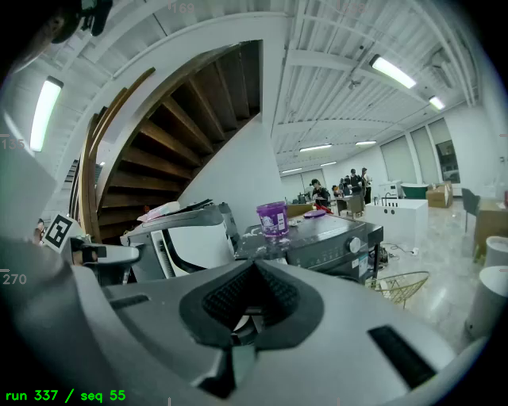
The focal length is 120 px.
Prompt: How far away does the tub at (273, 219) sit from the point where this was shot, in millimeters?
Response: 584

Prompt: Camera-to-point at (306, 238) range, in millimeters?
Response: 468

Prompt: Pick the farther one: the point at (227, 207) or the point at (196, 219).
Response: point at (227, 207)

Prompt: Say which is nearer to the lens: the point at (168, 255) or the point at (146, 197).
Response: point at (168, 255)

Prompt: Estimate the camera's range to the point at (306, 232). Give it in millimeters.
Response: 542

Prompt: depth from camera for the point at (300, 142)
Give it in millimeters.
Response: 3488

